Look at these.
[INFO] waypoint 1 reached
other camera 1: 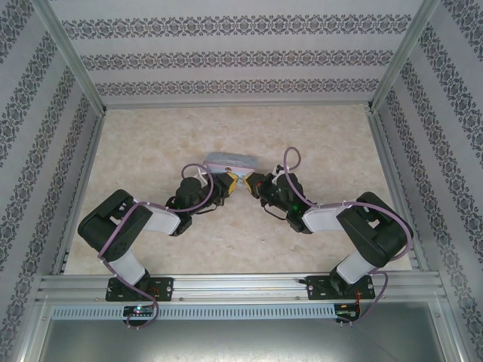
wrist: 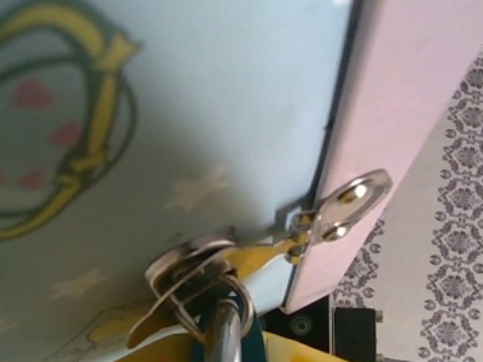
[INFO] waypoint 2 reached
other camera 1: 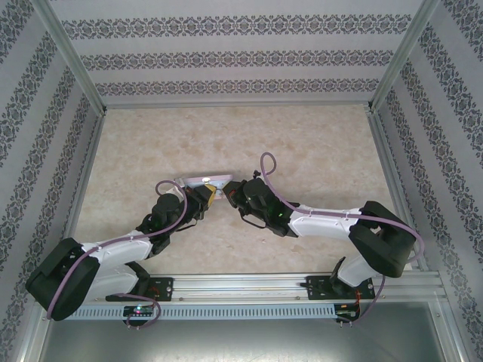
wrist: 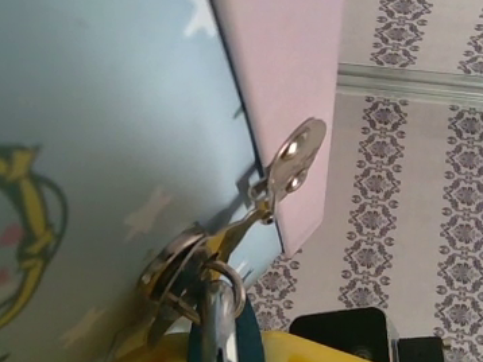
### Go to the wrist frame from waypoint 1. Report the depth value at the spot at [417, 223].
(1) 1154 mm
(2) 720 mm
2

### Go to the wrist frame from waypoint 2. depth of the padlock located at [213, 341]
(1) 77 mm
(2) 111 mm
1

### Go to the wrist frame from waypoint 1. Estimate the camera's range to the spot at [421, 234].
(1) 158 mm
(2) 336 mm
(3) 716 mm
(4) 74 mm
3

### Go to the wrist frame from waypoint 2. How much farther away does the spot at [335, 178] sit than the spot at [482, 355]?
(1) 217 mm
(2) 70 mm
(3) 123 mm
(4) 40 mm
3

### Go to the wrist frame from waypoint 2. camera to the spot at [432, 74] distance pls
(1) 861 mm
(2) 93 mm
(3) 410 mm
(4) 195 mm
1

